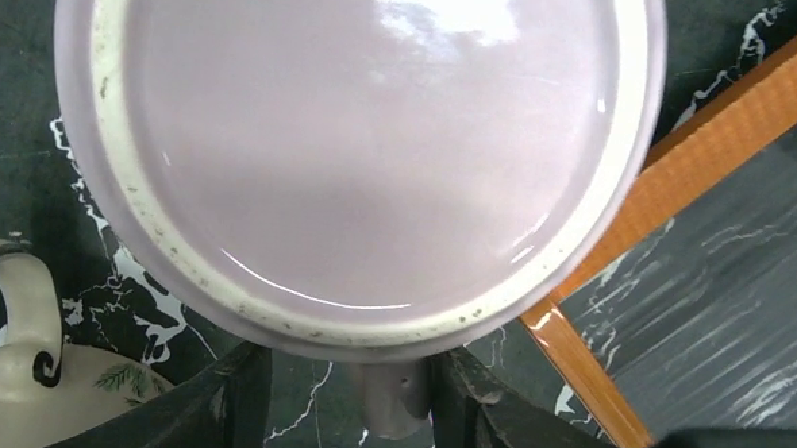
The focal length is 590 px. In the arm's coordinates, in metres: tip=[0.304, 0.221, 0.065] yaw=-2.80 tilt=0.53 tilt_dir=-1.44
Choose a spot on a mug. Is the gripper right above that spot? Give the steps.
Mug: pixel (358, 122)
Spot straight below the gripper: (347, 349)
Error right in the picture ≈ 0.000 m
Error up in the picture ≈ 0.059 m
Picture right, in the arm's axes = (cos(yaw), sin(yaw)) = (cos(-2.80), sin(-2.80)) = (-0.942, -0.335)
Picture up, in the arm's axes = (-sin(yaw), cos(yaw)) = (0.335, -0.942)
Move = error right · picture right + error up · picture up = 0.000 · (-0.942, -0.335) + 0.059 · (0.335, -0.942) = (0.020, -0.056) m
Goal = tip + move = (0.304, 0.221) + (0.020, -0.056) = (0.324, 0.165) m
Distance to move = √(0.020² + (-0.056)²) = 0.059 m
Lined up (within 0.02 m)? 0.059 ≥ 0.02, so no
